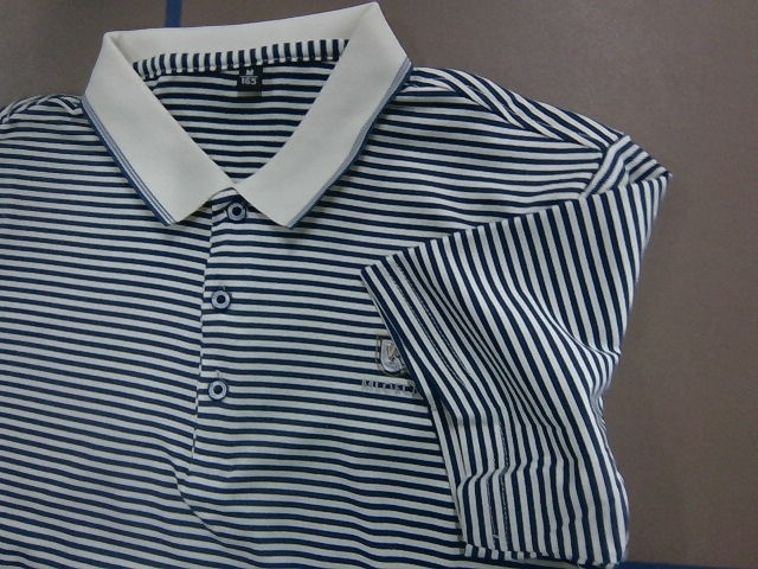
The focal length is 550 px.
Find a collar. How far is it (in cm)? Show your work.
Pixel: (174, 177)
Edge pixels: (104, 140), (380, 109)
Size in the image = √((380 − 104)² + (140 − 109)²) = 278 px
Real size ≈ 15.9 cm
Depth = focal length × real size / size in the image = 550 × 15.9 / 278 = 31.5 cm
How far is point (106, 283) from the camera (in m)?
0.314
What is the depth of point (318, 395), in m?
0.292
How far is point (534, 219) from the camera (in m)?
0.274
